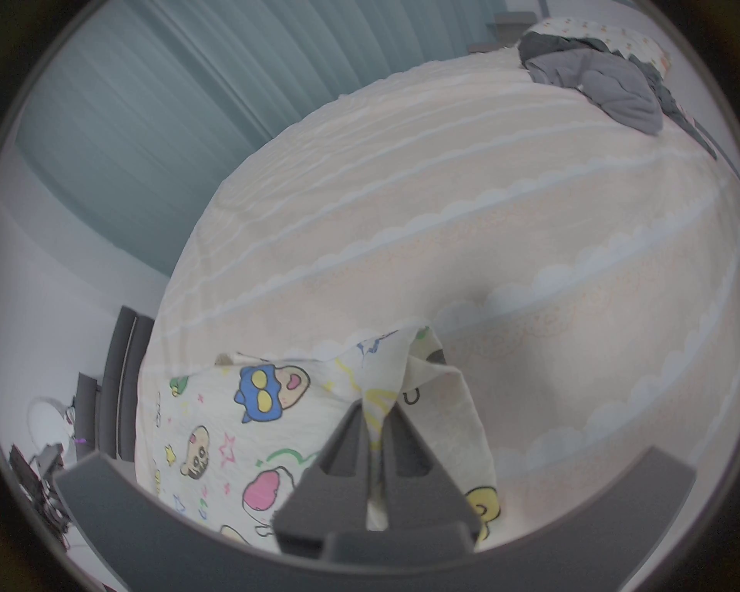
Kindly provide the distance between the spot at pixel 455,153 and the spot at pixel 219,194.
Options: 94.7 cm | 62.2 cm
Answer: 94.7 cm
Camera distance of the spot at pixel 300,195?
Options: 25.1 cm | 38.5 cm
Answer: 25.1 cm
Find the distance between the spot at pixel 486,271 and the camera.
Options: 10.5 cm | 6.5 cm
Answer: 10.5 cm
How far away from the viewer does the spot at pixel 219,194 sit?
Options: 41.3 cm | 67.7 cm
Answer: 67.7 cm
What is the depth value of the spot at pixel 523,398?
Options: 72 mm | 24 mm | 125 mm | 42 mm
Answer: 72 mm
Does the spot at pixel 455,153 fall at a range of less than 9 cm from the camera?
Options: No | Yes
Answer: No
